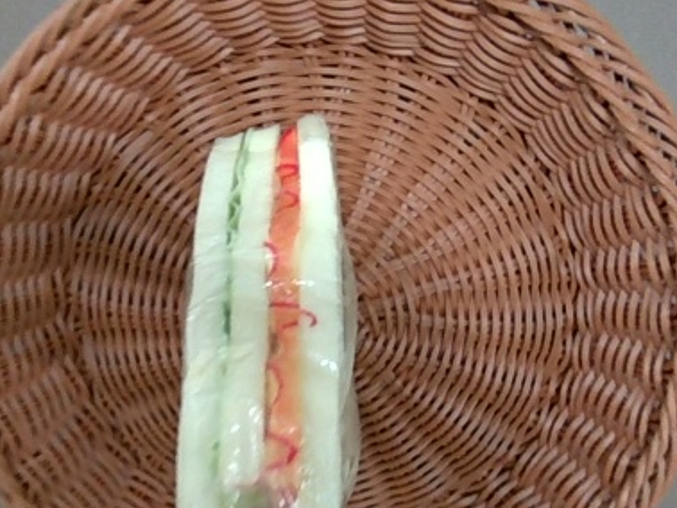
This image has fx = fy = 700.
Where along the depth axis is point (441, 356), counting from the camera, in centimetres? ~30.0 cm
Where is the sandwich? The sandwich is in the round woven basket.
Report the depth value at the sandwich at (265, 347). Use centimetres. ~21.2 cm
Depth reading at point (416, 126), in centimetres? ~28.7 cm
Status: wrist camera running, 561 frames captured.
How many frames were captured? 561 frames
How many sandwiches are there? One sandwich
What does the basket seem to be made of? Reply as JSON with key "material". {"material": "wicker"}
